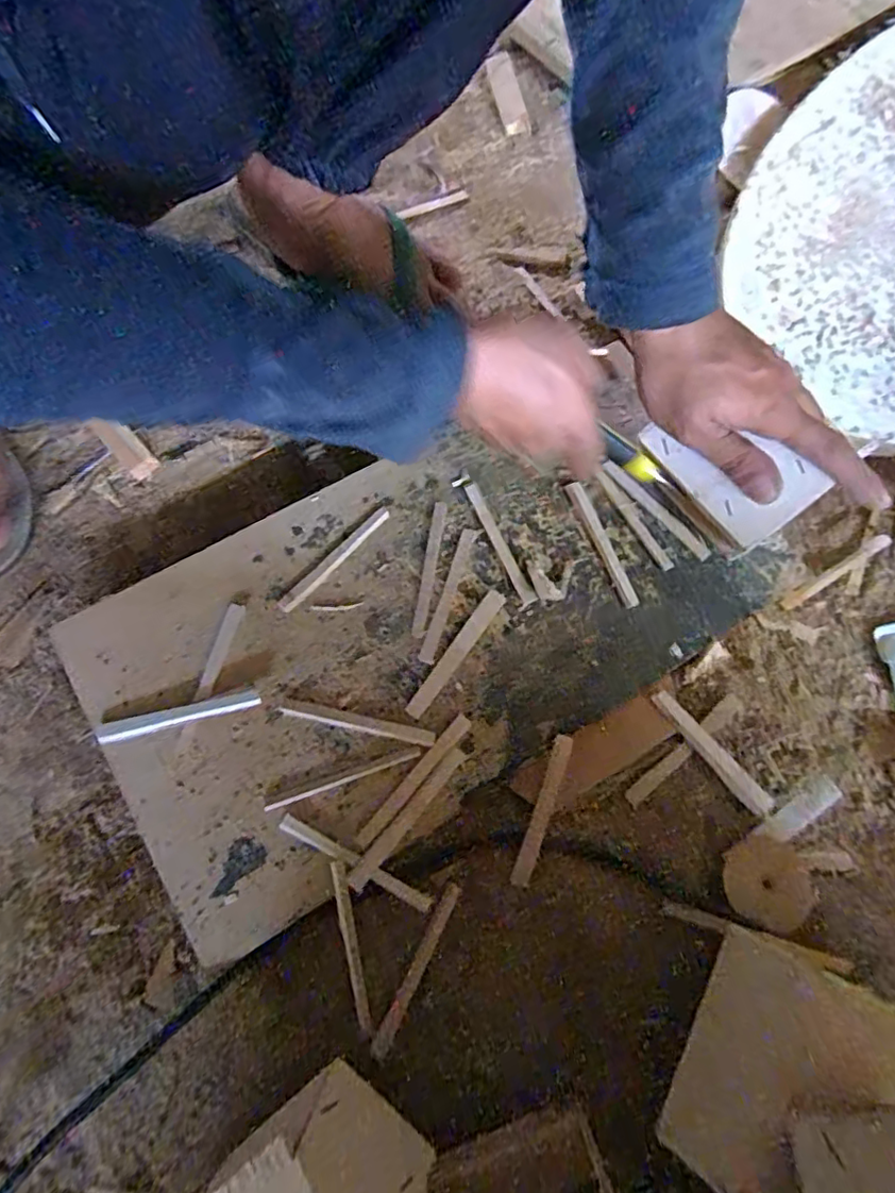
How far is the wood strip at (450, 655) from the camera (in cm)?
38.7
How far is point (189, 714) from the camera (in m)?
0.359
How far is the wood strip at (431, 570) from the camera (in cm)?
40.0
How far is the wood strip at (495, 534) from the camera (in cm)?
40.9
